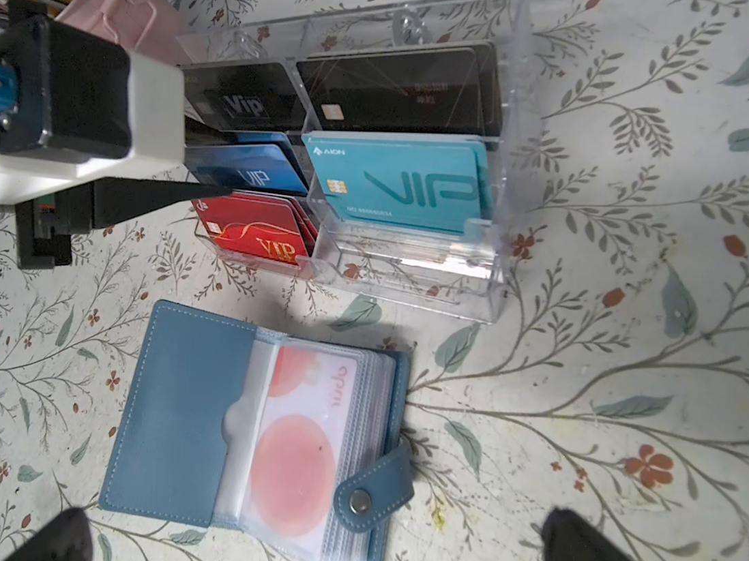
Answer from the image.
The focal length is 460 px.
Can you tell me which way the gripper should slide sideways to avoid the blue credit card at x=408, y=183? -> left
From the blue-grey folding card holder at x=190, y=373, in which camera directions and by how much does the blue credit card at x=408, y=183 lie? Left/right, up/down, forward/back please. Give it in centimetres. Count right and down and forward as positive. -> 11.3, -9.1, -3.9
